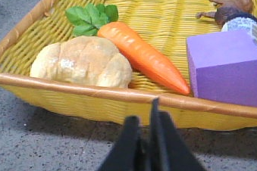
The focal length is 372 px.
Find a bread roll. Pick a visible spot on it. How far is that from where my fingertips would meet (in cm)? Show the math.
Where the fingertips would meet: at (150, 143), depth ≈ 11.7 cm
Bread roll: at (81, 64), depth ≈ 35.4 cm
Forward = object depth - fingertip depth = 35.4 - 11.7 = 23.7 cm
Right of the fingertips ≈ -5.9 cm
Down from the fingertips ≈ -1.0 cm
Distance = sqrt(forward^2 + right^2 + down^2) = sqrt(23.7^2 + (-5.9)^2 + (-1.0)^2) = 24.4 cm
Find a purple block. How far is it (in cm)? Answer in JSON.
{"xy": [224, 69], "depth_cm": 32.5}
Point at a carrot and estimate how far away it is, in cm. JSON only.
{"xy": [144, 57], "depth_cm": 39.8}
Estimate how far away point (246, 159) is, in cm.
32.8
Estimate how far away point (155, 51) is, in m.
0.41
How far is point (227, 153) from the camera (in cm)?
33.3
